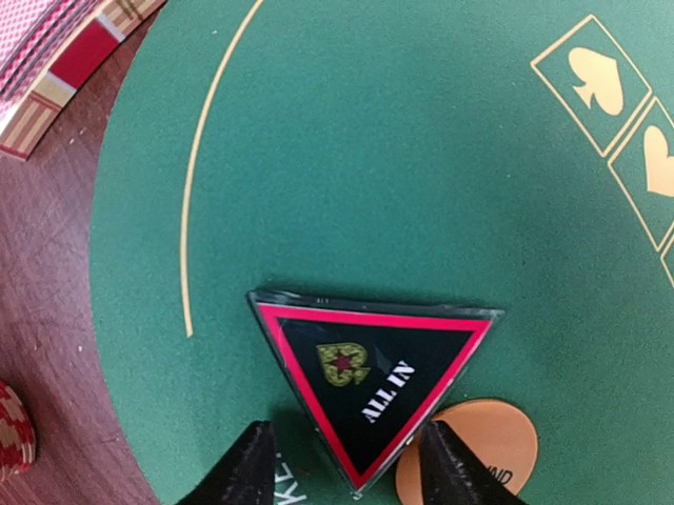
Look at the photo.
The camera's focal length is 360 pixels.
Prompt: Pixel x=259, y=378 is how far from pixel x=242, y=362? Measure in meters.
Response: 0.007 m.

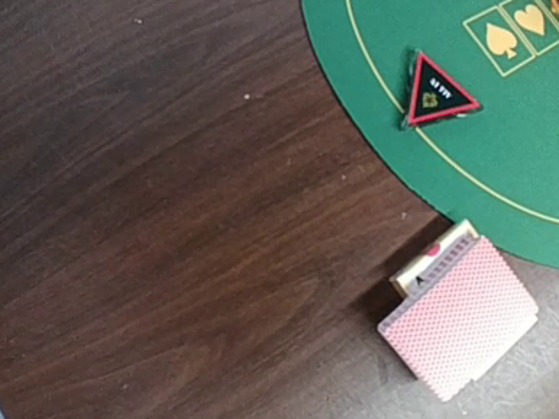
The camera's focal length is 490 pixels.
Prompt: Pixel x=332, y=383 is how far from pixel x=394, y=190?
Options: 0.049 m | 0.070 m | 0.099 m | 0.140 m
Response: 0.140 m

